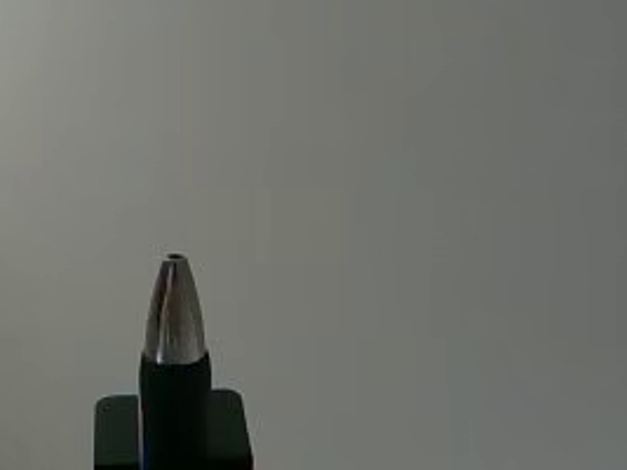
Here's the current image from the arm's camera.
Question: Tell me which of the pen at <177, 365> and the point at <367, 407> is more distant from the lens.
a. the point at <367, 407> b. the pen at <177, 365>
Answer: a

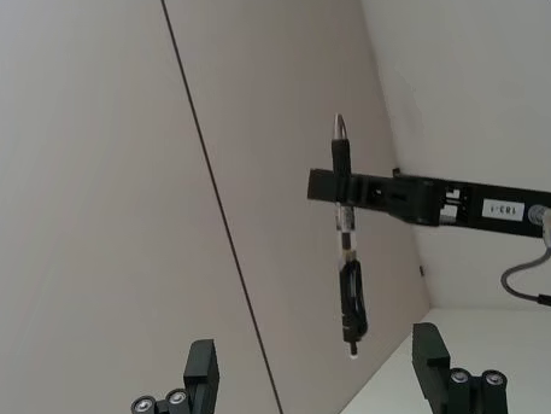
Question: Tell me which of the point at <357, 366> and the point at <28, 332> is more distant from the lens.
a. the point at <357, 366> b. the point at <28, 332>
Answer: a

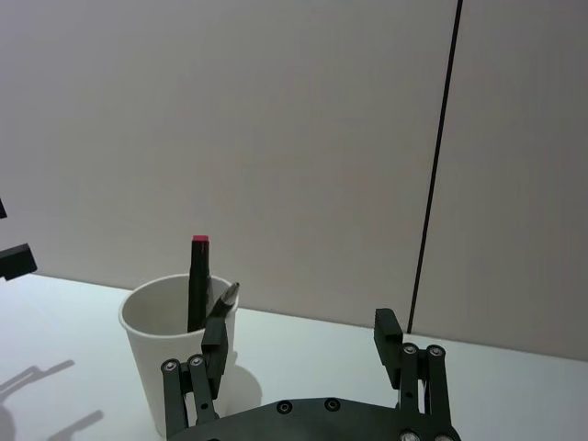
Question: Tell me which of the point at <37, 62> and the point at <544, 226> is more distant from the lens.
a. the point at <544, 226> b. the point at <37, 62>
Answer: b

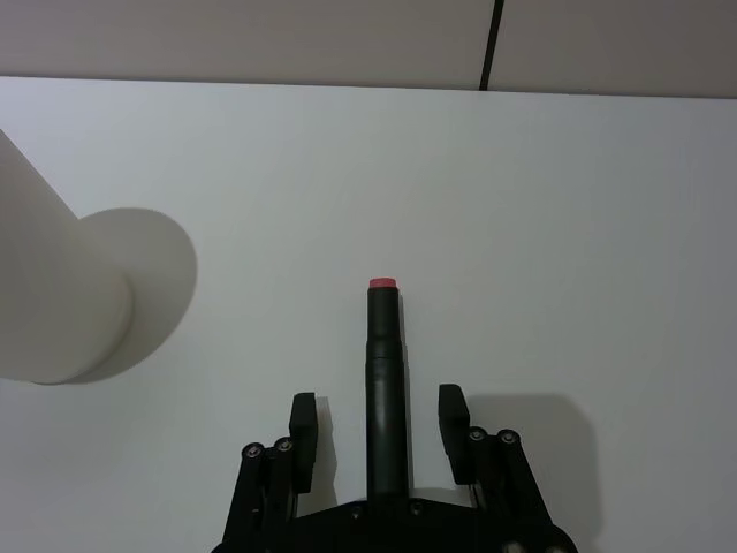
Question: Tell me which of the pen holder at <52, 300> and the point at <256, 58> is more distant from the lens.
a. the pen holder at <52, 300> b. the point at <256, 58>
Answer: b

